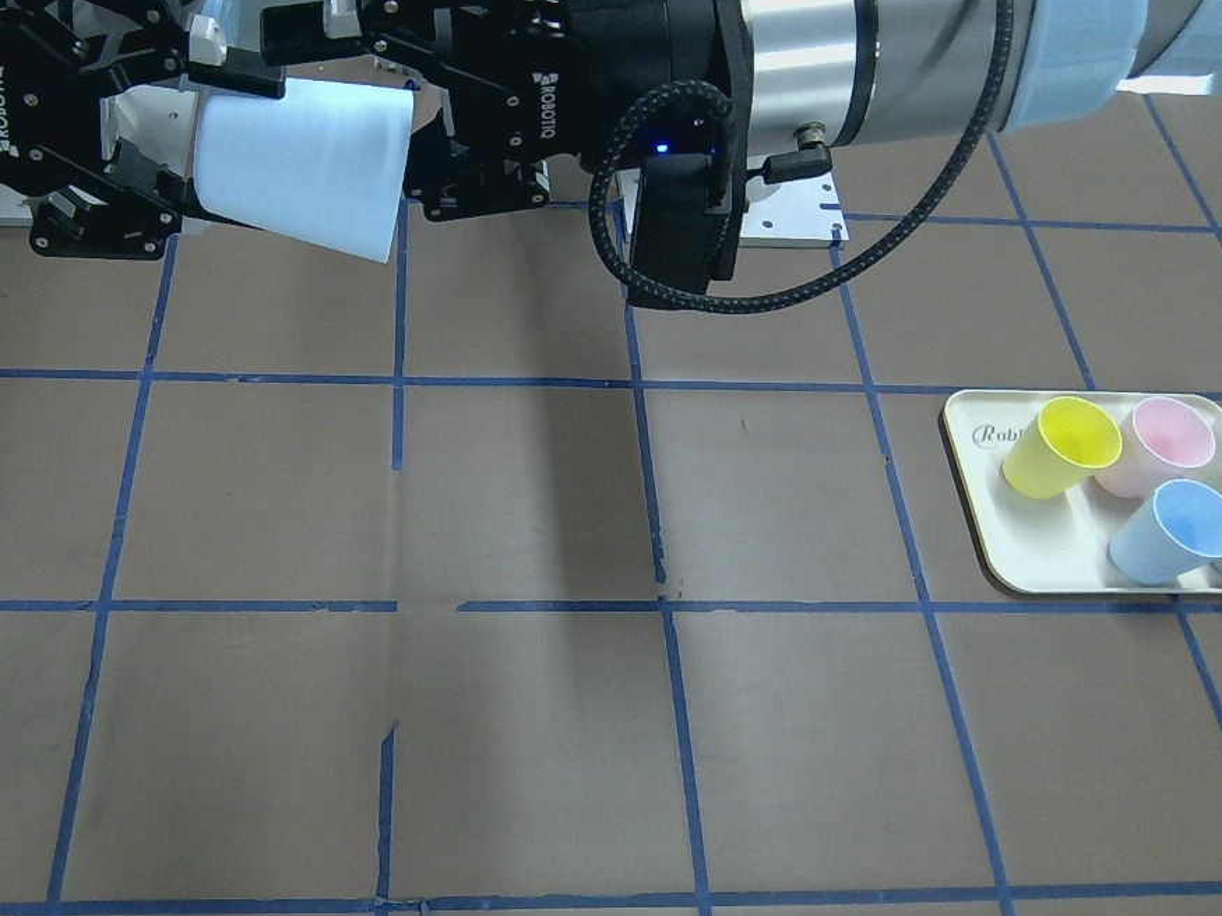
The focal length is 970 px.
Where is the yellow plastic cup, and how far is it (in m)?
(1067, 440), 0.919 m
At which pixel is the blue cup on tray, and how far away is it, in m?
(1184, 525), 0.872 m
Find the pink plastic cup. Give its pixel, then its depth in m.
(1162, 439), 0.918 m
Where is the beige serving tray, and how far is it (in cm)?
(1064, 541), 90.9 cm
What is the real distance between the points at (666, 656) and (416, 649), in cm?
21.5
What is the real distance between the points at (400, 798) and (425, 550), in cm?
21.6
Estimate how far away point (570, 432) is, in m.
0.948
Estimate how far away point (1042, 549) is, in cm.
90.5
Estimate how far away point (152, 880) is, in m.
0.735
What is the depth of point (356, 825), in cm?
76.1
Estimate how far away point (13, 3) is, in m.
0.368
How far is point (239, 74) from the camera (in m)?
0.393
